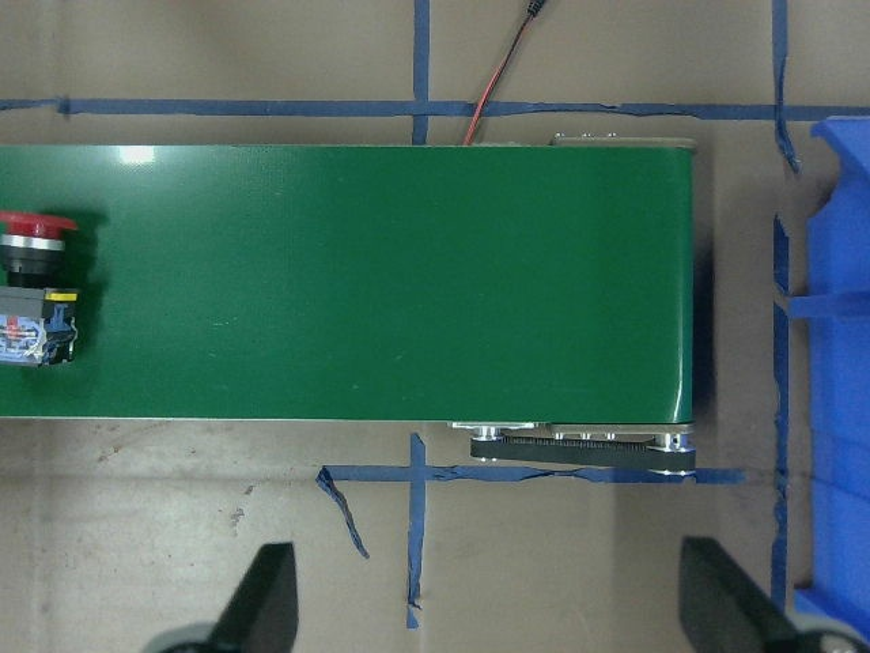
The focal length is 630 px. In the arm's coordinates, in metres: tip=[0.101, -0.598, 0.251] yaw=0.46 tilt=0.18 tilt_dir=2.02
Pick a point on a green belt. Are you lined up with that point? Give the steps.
Green belt: at (382, 272)
Going straight down, the gripper lands at: (457, 440)
Offset right in the image ≈ -0.041 m
Offset up in the image ≈ 0.100 m
Image right, in the arm's axes = (cos(yaw), sin(yaw)) = (cos(0.46), sin(0.46)) = (0.896, 0.444)
Image up, in the arm's axes = (-sin(yaw), cos(yaw)) = (-0.444, 0.896)
Move = offset right × image right + offset up × image up = -0.041 × (0.896, 0.444) + 0.100 × (-0.444, 0.896) = (-0.081, 0.071) m
New position = tip + move = (0.101, -0.598) + (-0.081, 0.071) = (0.020, -0.527) m
Length of the move = √((-0.081)² + 0.071²) = 0.108 m
Lined up (within 0.02 m)? 0.108 ≥ 0.02, so no
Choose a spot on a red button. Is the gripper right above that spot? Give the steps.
Red button: at (34, 291)
Going straight down, the gripper lands at: (457, 440)
Offset right in the image ≈ -0.219 m
Offset up in the image ≈ 0.091 m
Image right, in the arm's axes = (cos(yaw), sin(yaw)) = (cos(0.46), sin(0.46)) = (0.896, 0.444)
Image up, in the arm's axes = (-sin(yaw), cos(yaw)) = (-0.444, 0.896)
Move = offset right × image right + offset up × image up = -0.219 × (0.896, 0.444) + 0.091 × (-0.444, 0.896) = (-0.237, -0.016) m
New position = tip + move = (0.101, -0.598) + (-0.237, -0.016) = (-0.136, -0.614) m
Length of the move = √((-0.237)² + (-0.016)²) = 0.238 m
Lined up (within 0.02 m)? 0.238 ≥ 0.02, so no
